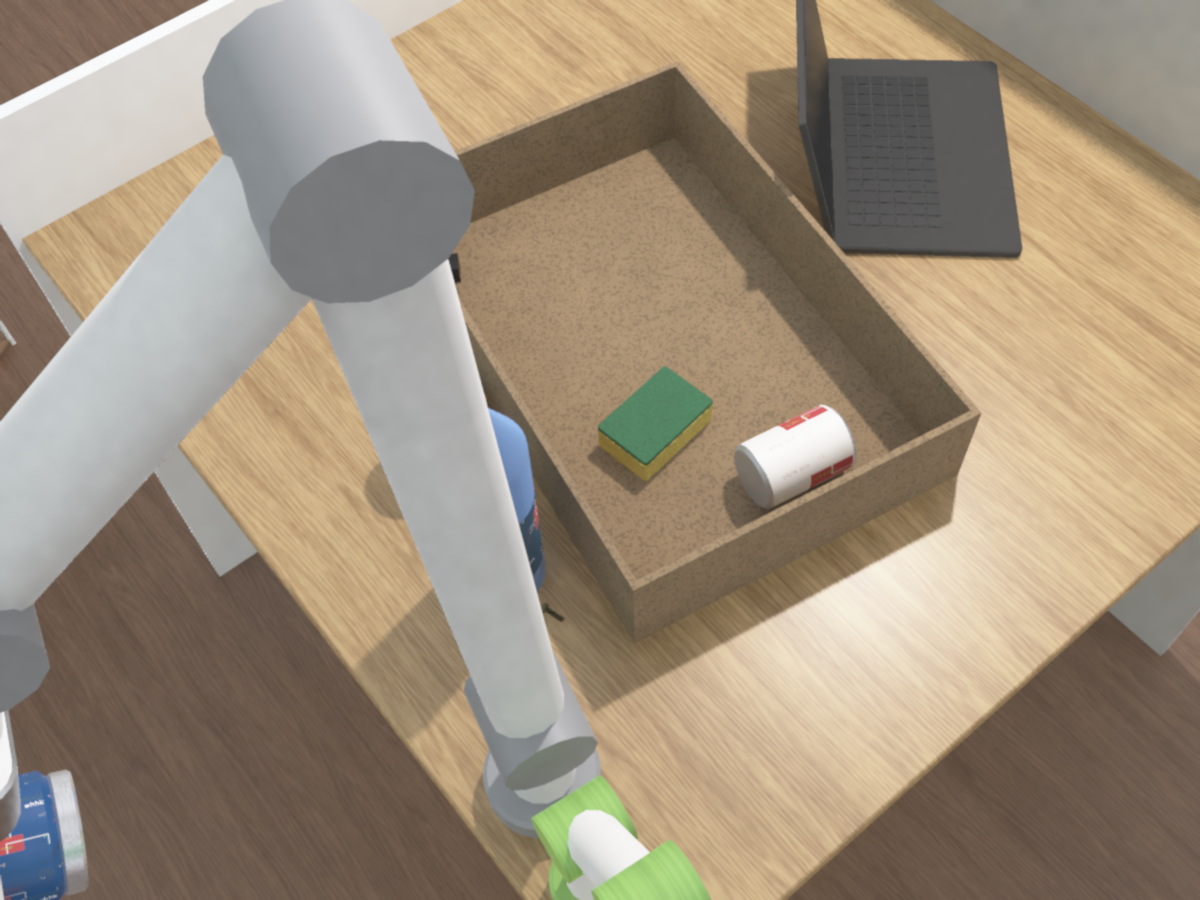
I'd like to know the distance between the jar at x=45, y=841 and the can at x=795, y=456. Roughly 79 cm
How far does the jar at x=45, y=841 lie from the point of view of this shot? Roughly 83 cm
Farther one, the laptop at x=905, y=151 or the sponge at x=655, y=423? The laptop
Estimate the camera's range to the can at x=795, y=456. Roughly 133 cm
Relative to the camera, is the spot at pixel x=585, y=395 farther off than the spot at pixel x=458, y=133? No
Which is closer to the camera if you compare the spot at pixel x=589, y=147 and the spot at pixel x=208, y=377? The spot at pixel x=208, y=377
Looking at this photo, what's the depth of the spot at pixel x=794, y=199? Roughly 146 cm
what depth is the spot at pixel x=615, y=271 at Roughly 157 cm
